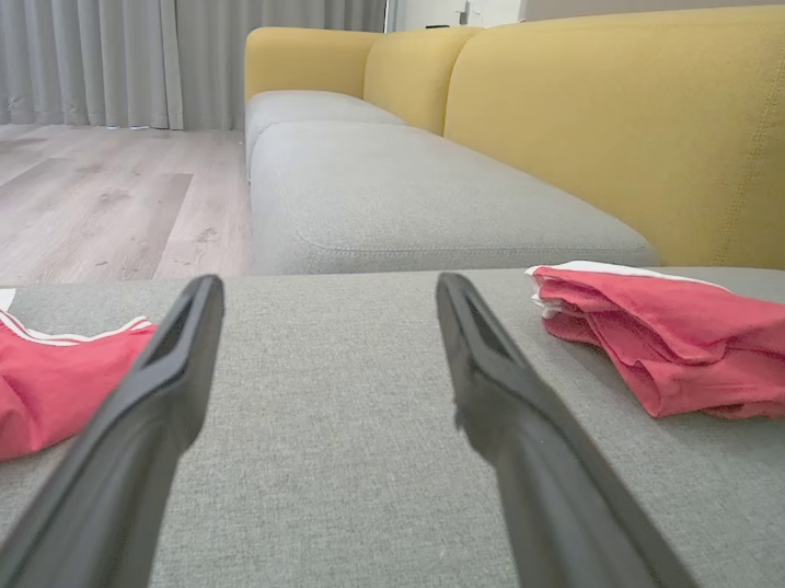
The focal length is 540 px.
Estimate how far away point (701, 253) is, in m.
0.770
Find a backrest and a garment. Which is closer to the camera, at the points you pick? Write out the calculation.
Backrest: at (723, 122), depth: about 73.3 cm
Garment: at (737, 357), depth: about 29.4 cm
Comparison: 29.4 < 73.3
Closer: garment
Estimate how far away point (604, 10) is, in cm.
146.4
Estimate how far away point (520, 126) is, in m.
1.274
